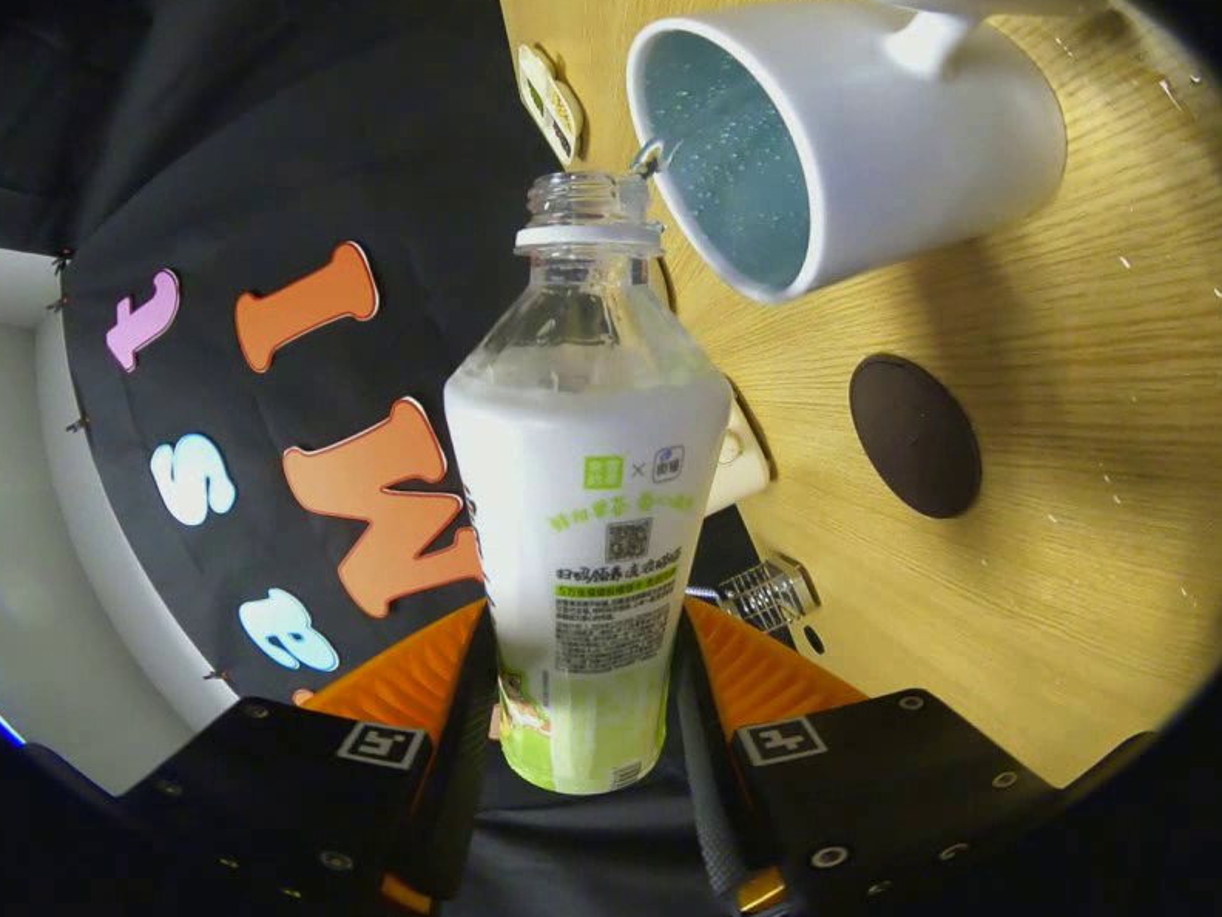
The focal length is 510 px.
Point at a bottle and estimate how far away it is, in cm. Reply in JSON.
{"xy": [590, 392], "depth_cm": 8.3}
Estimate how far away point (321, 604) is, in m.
0.74
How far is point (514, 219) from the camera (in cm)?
74.6
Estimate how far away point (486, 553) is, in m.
0.10
